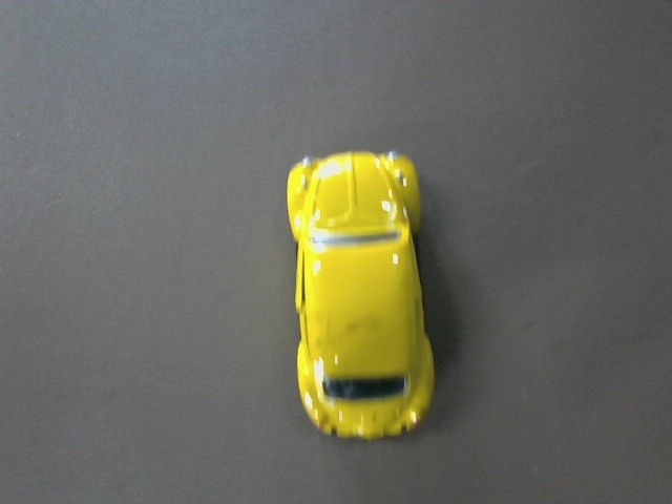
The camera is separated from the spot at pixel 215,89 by 201 millimetres.
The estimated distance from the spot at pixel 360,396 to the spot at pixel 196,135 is 122 millimetres.
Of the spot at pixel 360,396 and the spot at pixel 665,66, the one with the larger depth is the spot at pixel 665,66.
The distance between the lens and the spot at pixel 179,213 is 195 millimetres.
